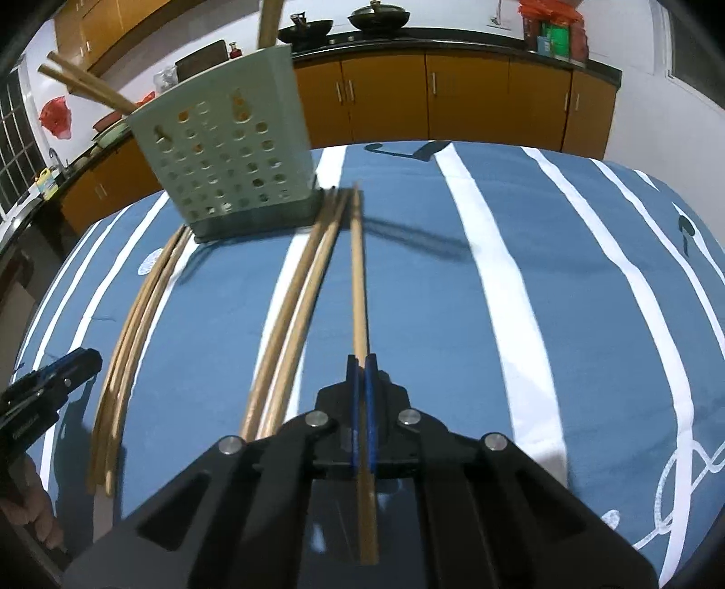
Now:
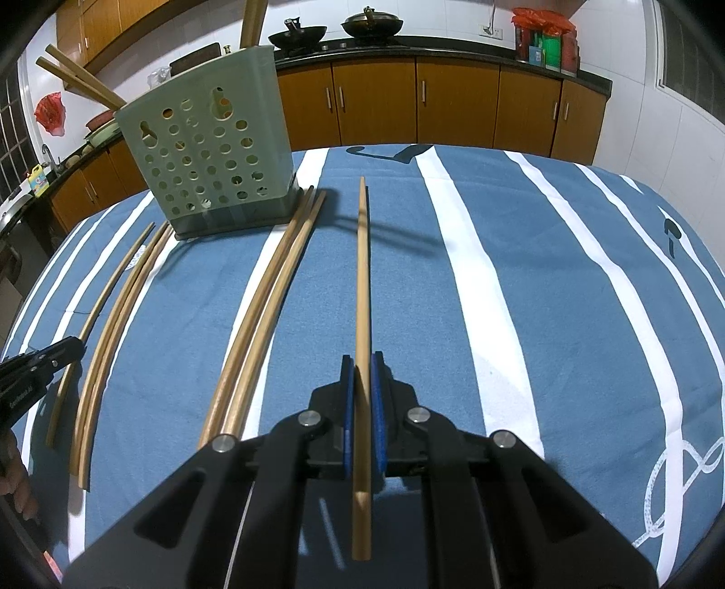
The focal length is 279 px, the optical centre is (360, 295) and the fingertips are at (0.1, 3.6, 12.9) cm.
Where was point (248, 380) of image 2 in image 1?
[283, 389]
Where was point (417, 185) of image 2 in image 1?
[438, 184]
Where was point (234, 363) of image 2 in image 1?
[267, 371]
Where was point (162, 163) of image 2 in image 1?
[179, 167]
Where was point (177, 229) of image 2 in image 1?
[197, 232]
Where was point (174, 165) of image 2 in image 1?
[192, 169]
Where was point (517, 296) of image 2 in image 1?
[542, 300]
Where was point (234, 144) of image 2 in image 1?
[254, 147]
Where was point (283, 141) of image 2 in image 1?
[304, 142]
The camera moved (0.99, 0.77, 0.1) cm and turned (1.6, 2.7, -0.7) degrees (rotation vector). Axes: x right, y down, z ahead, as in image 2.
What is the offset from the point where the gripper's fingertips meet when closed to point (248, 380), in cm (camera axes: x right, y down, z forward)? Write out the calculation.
Same point in image 1: (283, 389)
Lens distortion: too large to triangulate
Estimated depth ≈ 12.9 cm
Right of the camera ≈ -5.7 cm
Down from the camera ≈ 4.3 cm
From the fingertips = (right, down, depth) − fingertips = (-5.7, 4.3, 12.9) − (0.1, 3.6, 12.9) = (-5.8, 0.7, 0.0) cm
Would the fingertips close on that exact spot? no
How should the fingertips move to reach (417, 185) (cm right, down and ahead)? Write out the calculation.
Same point in image 1: (438, 184)
Lens distortion: too large to triangulate
Estimated depth ≈ 24.3 cm
Right of the camera ≈ 5.3 cm
Down from the camera ≈ -10.3 cm
From the fingertips = (right, down, depth) − fingertips = (5.3, -10.3, 24.3) − (0.1, 3.6, 12.9) = (5.2, -13.9, 11.4) cm
Would the fingertips close on that exact spot? no
